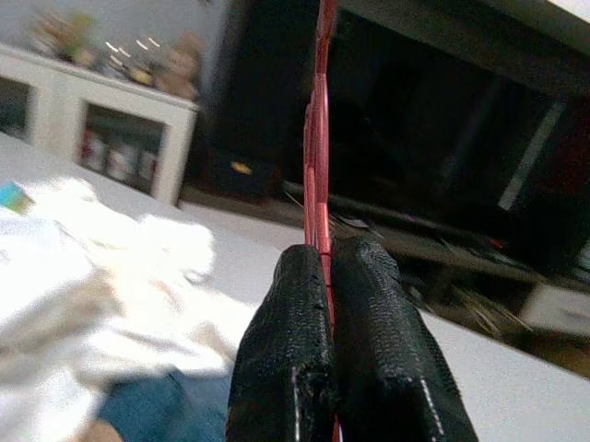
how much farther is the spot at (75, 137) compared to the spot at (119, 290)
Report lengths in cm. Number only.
77.0
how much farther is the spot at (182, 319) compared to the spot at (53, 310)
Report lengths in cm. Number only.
7.3
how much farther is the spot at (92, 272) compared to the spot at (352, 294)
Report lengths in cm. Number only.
19.9
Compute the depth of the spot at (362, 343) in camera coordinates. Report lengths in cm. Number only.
6.2
